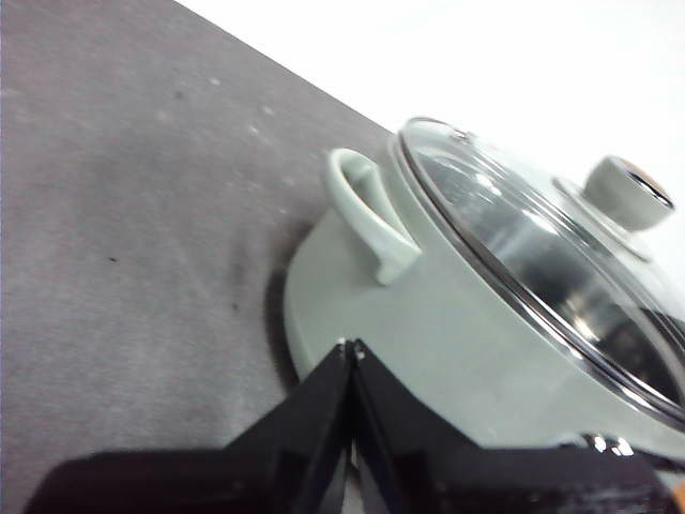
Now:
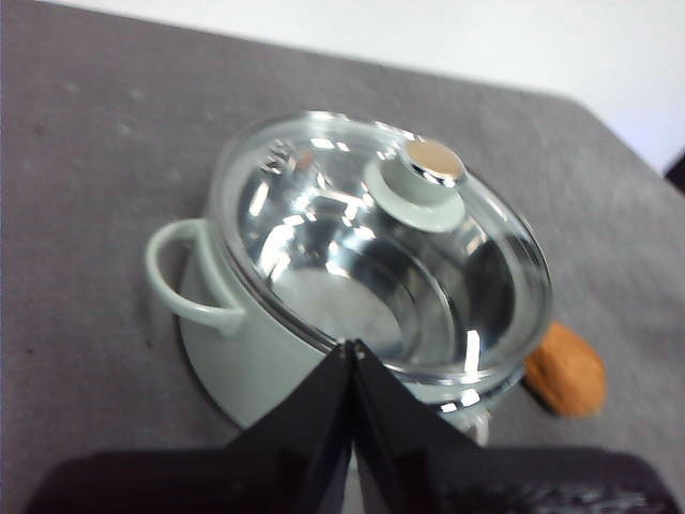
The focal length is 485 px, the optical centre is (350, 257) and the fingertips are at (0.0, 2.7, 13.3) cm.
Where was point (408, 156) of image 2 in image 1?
[623, 164]
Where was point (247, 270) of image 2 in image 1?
[442, 202]
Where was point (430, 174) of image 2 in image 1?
[646, 184]
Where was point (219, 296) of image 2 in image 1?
[394, 227]
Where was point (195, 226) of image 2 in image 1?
[369, 163]
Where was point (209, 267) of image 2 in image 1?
[383, 200]
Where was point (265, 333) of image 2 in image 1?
[444, 281]
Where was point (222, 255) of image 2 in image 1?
[406, 186]
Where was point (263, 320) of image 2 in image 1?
[448, 265]
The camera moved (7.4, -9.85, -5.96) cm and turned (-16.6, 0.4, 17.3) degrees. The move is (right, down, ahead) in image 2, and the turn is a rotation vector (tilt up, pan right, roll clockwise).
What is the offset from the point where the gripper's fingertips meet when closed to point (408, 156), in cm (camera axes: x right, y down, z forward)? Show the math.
Same point in image 1: (623, 164)
Lens distortion: small
Corrected for the turn = (623, 164) rotated by (16.6, -0.4, -17.3) degrees = (587, -84)
Shift in y = -84 - 156 = -240 px
Pixels from centre = -84 - 257 = -341 px
Depth = (focal length * move down - pixels from centre * move ahead) / shift = (485 * (-9.85) - (-341) * (-5.96)) / (-240) = (-4777.25 - 2032.36) / (-240) = -6809.61 / (-240) = 28.4 cm
Right of the camera = (x - centre x) * depth / focal length = (408 - 350) * 28.4 / 485 = 3.4 cm
Down from the camera = (y - centre y) * depth / focal length = (156 - 257) * 28.4 / 485 = -5.9 cm
From the fingertips = (right, down, depth) - fingertips = (3.4, -5.9, 28.4) - (0.0, 2.7, 13.3) = (3.4, -8.6, 15.1) cm
If I closed now, would that point be between the fingertips? no
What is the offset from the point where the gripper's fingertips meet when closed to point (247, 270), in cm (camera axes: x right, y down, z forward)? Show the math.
Same point in image 1: (442, 202)
Lens distortion: small
Corrected for the turn = (442, 202) rotated by (16.6, -0.4, -17.3) degrees = (402, 25)
Shift in y = 25 - 270 = -245 px
Pixels from centre = 25 - 257 = -232 px
Depth = (focal length * move down - pixels from centre * move ahead) / shift = (485 * (-9.85) - (-232) * (-5.96)) / (-245) = (-4777.25 - 1382.72) / (-245) = -6159.97 / (-245) = 25.1 cm
Right of the camera = (x - centre x) * depth / focal length = (247 - 350) * 25.1 / 485 = -5.3 cm
Down from the camera = (y - centre y) * depth / focal length = (270 - 257) * 25.1 / 485 = 0.7 cm
From the fingertips = (right, down, depth) - fingertips = (-5.3, 0.7, 25.1) - (0.0, 2.7, 13.3) = (-5.3, -2.0, 11.8) cm
If I closed now, would that point be between the fingertips? no
